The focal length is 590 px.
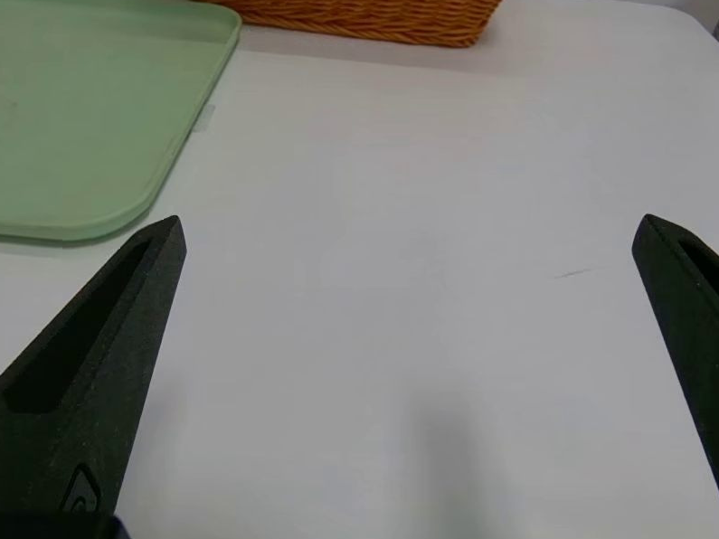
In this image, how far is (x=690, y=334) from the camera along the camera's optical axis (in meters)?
0.099

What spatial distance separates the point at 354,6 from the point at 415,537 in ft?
1.222

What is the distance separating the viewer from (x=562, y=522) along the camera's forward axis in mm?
189

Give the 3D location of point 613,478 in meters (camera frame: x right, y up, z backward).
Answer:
(0.087, -0.072, -0.202)

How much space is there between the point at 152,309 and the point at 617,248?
0.829 ft

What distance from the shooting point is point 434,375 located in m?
0.226

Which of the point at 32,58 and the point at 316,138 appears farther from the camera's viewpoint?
the point at 32,58

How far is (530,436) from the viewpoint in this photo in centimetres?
21.1

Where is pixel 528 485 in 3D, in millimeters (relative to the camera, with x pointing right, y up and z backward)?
(57, -72, -198)

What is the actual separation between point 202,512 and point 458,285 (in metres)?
0.141

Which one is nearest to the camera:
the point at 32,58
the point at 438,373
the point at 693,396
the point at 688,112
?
the point at 693,396

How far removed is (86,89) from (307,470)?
0.918 feet

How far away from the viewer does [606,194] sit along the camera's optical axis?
32.7 cm

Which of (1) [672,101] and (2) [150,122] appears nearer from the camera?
(2) [150,122]

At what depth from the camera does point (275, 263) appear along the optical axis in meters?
0.263

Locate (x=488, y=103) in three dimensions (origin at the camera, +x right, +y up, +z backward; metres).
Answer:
(0.086, 0.111, -0.392)

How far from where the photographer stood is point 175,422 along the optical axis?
202mm

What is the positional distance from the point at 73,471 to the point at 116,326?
0.073 ft

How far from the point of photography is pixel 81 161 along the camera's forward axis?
30.1 cm

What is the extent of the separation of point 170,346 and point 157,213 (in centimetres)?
8.2

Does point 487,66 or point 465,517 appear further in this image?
point 487,66

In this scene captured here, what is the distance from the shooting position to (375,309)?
0.815ft

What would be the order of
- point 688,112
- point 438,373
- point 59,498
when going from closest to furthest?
point 59,498, point 438,373, point 688,112
